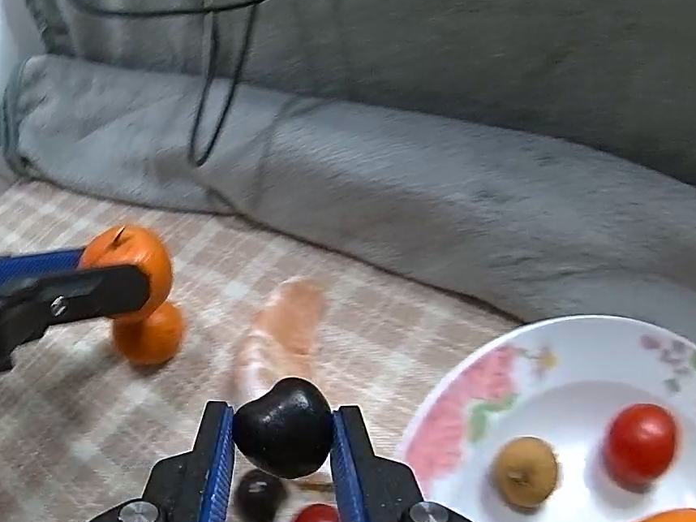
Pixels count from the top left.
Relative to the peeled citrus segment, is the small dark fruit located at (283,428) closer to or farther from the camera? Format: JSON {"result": "closer"}
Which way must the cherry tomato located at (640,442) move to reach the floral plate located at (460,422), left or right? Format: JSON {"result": "left"}
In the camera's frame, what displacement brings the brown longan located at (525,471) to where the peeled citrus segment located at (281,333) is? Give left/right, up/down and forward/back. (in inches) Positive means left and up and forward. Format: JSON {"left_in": 3.3, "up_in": 1.8, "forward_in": 2.8}
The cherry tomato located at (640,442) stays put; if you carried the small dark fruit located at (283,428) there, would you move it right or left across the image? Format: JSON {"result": "right"}
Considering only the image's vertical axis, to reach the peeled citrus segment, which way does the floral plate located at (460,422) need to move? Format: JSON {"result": "up"}
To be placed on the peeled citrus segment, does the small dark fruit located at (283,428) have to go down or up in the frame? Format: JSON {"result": "up"}
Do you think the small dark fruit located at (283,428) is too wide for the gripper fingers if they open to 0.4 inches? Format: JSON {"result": true}
